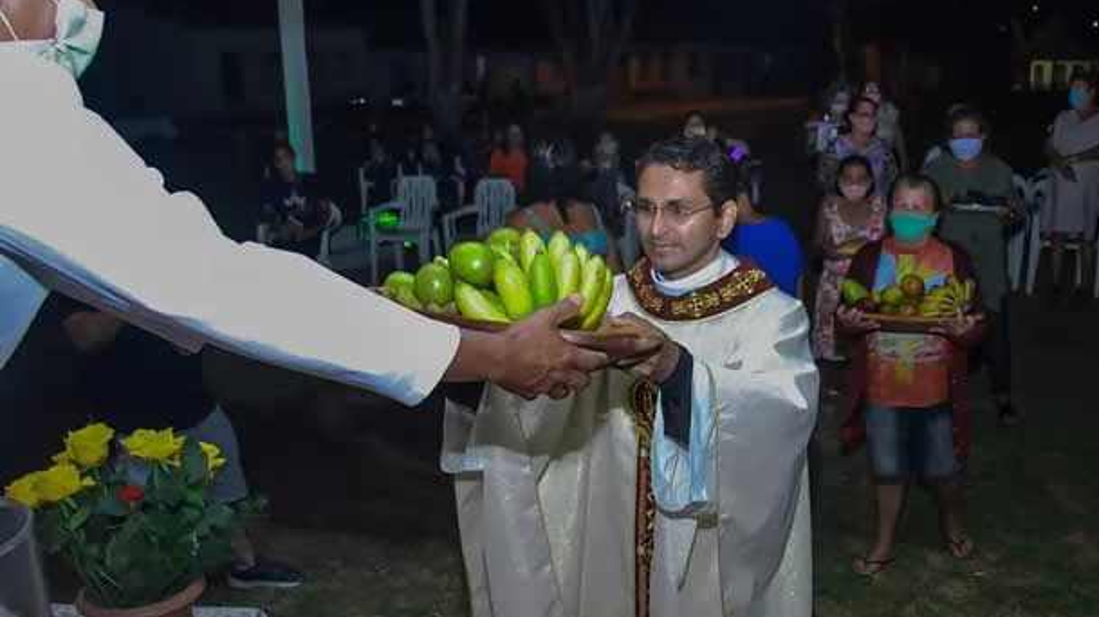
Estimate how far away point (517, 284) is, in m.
2.670
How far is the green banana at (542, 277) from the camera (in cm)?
269.7
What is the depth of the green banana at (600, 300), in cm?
280.3
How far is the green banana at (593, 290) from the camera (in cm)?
279.5
